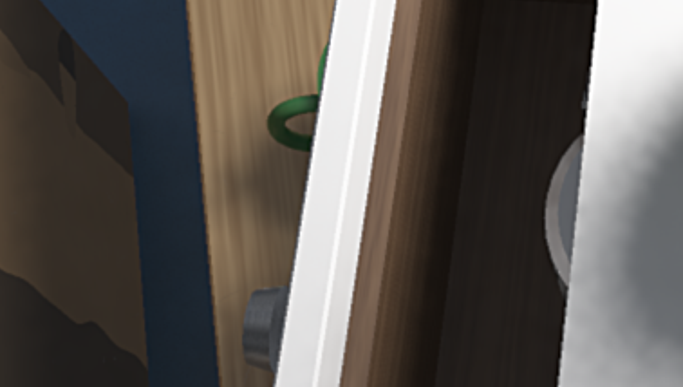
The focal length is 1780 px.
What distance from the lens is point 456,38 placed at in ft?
2.002

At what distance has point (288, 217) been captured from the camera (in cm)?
102.3

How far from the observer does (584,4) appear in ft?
2.156

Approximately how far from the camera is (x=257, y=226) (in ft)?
3.364

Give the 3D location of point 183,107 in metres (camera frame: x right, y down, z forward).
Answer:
(-0.160, -0.087, 1.820)

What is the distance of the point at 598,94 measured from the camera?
476 millimetres

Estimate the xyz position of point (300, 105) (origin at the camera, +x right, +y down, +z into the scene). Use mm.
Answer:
(-21, -46, 944)

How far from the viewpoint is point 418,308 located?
580mm

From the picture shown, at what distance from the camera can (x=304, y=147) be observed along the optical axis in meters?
0.998

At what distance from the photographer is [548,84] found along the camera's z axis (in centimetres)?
65.0

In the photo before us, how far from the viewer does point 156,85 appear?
183.4 cm

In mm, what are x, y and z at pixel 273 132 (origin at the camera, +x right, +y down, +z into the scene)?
(-37, -33, 970)
